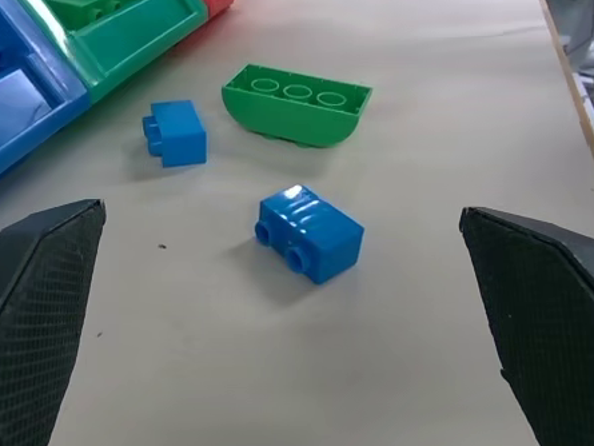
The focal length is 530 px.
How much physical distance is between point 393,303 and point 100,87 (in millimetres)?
143

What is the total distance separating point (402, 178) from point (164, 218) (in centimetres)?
10.1

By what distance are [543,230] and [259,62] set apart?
25.2cm

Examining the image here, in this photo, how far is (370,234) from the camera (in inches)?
7.72

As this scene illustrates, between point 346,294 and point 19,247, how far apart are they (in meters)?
0.117

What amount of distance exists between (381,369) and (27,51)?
0.544ft

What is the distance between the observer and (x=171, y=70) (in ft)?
0.963

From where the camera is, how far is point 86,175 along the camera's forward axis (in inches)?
8.24

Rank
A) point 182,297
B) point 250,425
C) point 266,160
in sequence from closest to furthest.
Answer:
point 250,425
point 182,297
point 266,160

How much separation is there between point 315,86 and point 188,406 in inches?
6.39

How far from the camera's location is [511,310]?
3.52 inches

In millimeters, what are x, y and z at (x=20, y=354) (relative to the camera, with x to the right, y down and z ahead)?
(-35, 17, 64)

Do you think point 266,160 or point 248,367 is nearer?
point 248,367

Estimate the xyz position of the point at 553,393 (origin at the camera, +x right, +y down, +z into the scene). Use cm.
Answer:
(3.6, 2.4, 7.9)

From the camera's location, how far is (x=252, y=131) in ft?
0.813

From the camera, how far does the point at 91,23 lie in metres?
0.220

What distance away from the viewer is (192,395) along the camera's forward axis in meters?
0.138

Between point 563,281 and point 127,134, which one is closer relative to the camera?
point 563,281

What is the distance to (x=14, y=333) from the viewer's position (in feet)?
0.203

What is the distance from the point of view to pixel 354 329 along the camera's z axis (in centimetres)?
16.1

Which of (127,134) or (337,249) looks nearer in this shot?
(337,249)

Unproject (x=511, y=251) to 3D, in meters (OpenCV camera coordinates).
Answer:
(0.035, 0.005, 0.089)

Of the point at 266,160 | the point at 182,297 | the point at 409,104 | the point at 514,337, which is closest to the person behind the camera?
the point at 514,337
